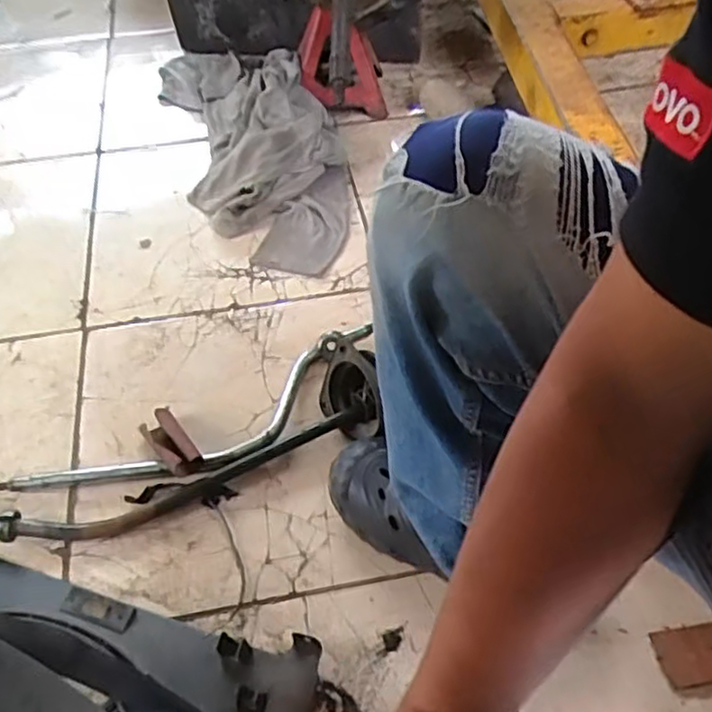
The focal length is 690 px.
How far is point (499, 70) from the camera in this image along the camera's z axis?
4.001ft

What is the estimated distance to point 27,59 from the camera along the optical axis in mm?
1337

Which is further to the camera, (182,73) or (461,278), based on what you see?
(182,73)

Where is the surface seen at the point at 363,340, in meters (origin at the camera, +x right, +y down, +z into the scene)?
(0.009, -0.019, 0.837)

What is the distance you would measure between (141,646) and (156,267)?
0.514m

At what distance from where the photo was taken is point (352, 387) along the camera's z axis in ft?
2.591

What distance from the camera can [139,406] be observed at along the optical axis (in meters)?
0.807

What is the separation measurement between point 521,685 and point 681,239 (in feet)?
0.732

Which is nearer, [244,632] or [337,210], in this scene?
[244,632]

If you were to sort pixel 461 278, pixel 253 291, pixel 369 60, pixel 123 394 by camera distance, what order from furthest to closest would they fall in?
1. pixel 369 60
2. pixel 253 291
3. pixel 123 394
4. pixel 461 278

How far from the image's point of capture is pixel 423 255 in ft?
1.268

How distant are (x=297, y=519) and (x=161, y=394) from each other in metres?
0.229

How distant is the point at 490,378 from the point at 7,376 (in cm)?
65.2

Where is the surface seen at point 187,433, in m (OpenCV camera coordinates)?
(-0.190, 0.088, 0.778)

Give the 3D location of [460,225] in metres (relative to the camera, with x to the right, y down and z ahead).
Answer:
(0.057, -0.071, 0.374)

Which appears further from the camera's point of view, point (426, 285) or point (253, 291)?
point (253, 291)

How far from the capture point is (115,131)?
3.748 feet

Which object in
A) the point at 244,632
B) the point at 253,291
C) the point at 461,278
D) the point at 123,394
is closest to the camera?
the point at 461,278

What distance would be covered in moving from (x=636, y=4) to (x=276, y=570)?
93.9 cm

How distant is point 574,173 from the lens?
37.6 centimetres

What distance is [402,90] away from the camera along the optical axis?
4.023 ft

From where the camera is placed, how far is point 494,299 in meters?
0.384

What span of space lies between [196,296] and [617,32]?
73.7 cm
